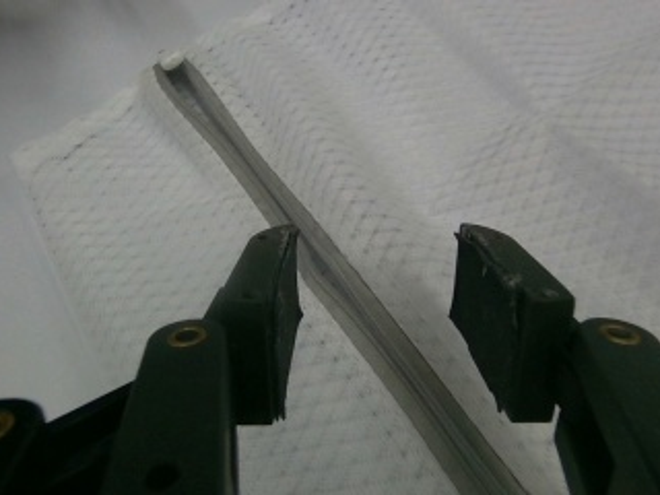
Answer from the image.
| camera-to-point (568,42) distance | 18 cm |
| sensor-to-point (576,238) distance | 15 cm |
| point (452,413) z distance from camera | 13 cm |
